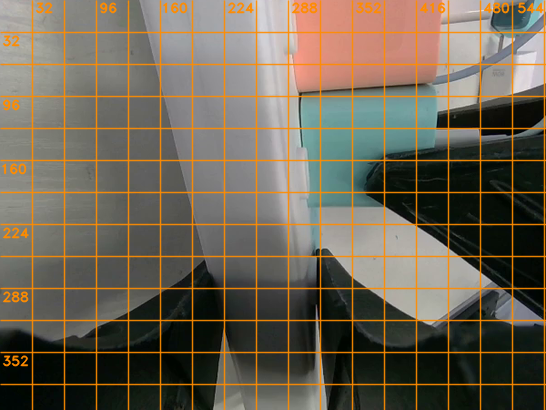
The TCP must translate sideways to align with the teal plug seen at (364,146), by 3.1 cm to the right.
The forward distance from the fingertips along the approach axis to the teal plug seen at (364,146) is 0.5 cm.
